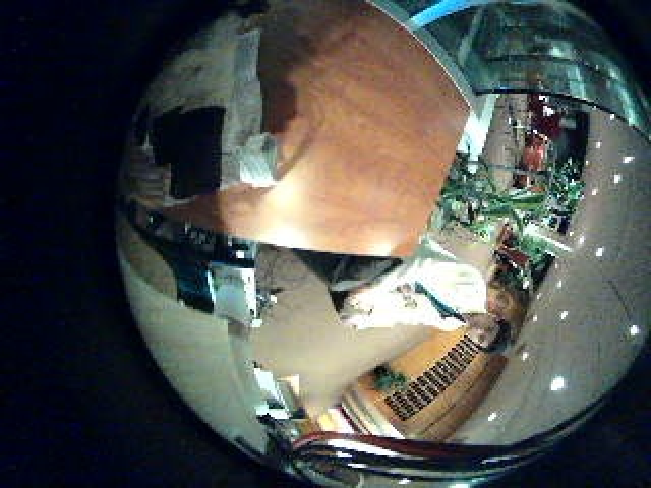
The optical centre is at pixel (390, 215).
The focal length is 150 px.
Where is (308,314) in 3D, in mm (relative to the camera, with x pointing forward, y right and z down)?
(1266, -841, 1017)

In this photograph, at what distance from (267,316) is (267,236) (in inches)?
58.54

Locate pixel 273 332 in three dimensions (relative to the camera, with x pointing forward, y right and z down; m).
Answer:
(1.076, -1.234, 1.243)

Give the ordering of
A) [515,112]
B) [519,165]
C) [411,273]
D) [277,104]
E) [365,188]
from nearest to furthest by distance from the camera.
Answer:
[277,104] < [365,188] < [411,273] < [515,112] < [519,165]

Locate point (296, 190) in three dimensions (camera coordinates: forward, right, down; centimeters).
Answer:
(26.1, -18.0, -4.7)

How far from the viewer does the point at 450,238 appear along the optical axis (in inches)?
98.30

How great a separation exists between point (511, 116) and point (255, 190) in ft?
14.068

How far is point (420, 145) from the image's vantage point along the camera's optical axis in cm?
39.4

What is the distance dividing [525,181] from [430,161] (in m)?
4.800

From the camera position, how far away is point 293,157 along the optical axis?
239mm

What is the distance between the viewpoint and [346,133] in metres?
0.278

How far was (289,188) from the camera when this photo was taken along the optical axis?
9.96 inches

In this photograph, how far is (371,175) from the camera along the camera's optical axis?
0.344 m

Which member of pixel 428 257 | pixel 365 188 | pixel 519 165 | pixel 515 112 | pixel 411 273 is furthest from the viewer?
pixel 519 165

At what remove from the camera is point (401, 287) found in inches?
30.75

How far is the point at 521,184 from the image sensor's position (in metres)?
3.476

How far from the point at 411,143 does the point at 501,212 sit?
0.348 meters

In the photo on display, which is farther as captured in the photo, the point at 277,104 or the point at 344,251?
the point at 344,251

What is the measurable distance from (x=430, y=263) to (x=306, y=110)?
29.31 inches

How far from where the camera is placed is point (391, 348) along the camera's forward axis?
9.136 feet

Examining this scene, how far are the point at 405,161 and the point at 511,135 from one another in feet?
13.500

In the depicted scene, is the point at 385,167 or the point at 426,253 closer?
the point at 385,167

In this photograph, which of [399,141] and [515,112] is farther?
[515,112]
